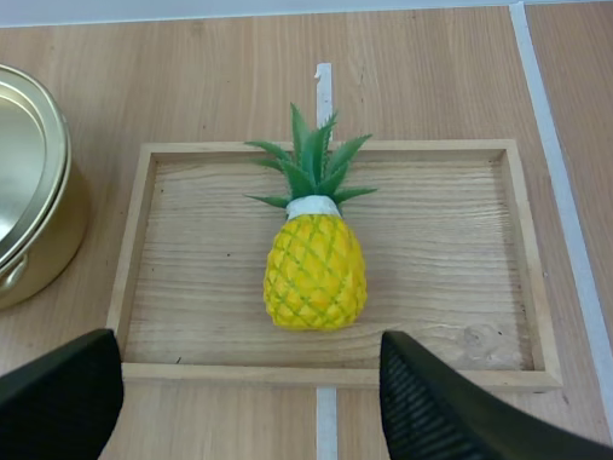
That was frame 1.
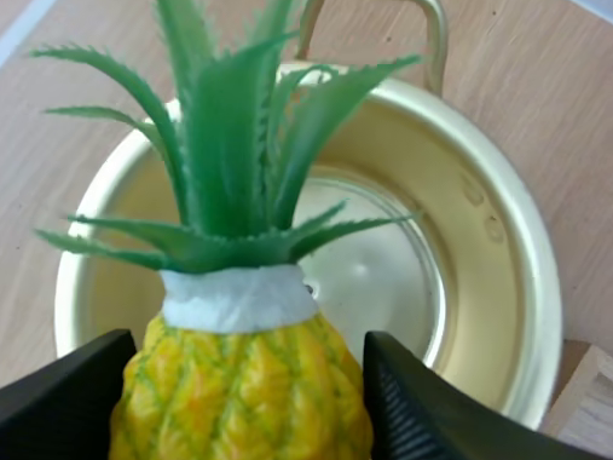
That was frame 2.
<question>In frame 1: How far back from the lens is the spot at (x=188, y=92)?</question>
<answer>37.8 cm</answer>
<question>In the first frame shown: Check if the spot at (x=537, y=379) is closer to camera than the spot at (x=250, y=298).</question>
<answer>yep</answer>
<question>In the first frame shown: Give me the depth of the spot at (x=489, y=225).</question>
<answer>30.7 cm</answer>
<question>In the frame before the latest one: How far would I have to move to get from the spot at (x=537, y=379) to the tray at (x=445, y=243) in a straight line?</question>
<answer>9.5 cm</answer>
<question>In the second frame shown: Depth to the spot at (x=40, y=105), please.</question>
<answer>24.3 cm</answer>
